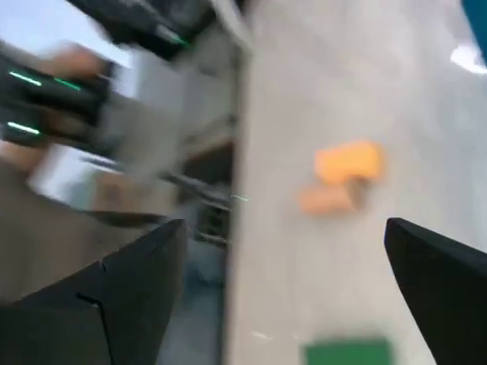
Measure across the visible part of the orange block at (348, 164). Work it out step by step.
True span ≈ 3.4 cm
Edge pixels: (346, 145), (350, 179)
Span in pixels = √((350 − 346)² + (179 − 145)²) = 34 px
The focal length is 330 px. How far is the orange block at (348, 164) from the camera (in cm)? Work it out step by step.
Depth = focal length × true span / span in pixels = 330 × 3.4 / 34 = 33.0 cm
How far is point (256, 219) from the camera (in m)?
0.410
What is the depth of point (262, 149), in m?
0.444
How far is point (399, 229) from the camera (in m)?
0.099
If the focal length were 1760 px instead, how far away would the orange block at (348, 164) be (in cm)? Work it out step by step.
Depth = focal length × true span / span in pixels = 1760 × 3.4 / 34 = 176.0 cm
